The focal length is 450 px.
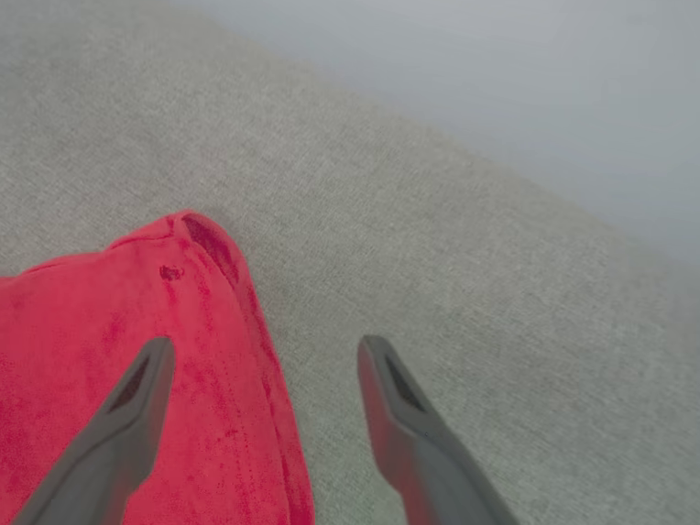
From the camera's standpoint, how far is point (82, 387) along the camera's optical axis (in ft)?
0.540

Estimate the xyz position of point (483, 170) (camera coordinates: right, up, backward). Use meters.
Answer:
(0.070, 0.050, -0.266)

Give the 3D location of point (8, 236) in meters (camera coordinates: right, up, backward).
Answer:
(-0.165, 0.013, -0.193)

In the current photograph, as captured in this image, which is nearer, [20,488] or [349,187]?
[20,488]

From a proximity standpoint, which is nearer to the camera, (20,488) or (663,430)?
(20,488)

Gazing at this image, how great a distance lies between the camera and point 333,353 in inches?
8.06

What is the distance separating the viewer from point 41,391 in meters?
0.161

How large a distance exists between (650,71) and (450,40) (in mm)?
117

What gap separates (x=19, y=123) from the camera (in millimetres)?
217

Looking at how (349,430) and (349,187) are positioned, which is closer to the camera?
(349,430)

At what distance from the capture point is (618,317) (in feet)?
0.810

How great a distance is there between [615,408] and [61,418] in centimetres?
23.9

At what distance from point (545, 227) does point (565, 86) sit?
124mm

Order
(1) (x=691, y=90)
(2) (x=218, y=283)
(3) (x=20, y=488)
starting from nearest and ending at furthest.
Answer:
1. (3) (x=20, y=488)
2. (2) (x=218, y=283)
3. (1) (x=691, y=90)

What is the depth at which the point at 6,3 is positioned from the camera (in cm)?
24.6

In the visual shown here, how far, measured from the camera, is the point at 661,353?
0.244 metres

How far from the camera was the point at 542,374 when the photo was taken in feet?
0.736

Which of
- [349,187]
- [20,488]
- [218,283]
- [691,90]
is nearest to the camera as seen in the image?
[20,488]

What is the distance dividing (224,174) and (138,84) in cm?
7.9

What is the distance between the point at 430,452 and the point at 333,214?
0.538 feet

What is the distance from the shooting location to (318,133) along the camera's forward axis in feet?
0.827

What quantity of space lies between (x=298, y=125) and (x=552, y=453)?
19.8 cm

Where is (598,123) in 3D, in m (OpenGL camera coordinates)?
(0.162, 0.093, -0.338)
